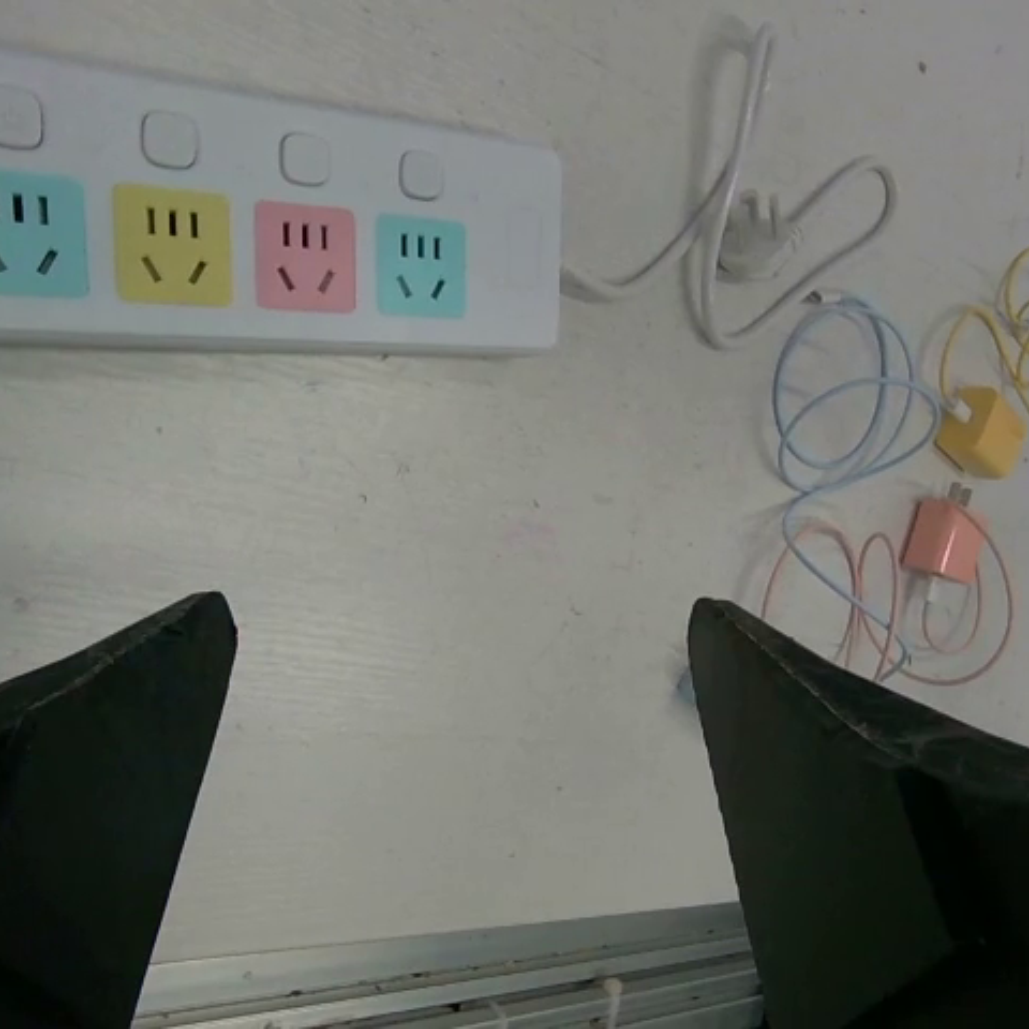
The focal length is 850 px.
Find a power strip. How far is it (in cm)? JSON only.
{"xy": [16, 198], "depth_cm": 23.3}
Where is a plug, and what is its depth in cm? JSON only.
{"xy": [982, 434], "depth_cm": 49.2}
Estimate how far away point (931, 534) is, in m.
0.502
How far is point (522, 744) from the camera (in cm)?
38.9
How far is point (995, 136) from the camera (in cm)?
50.0
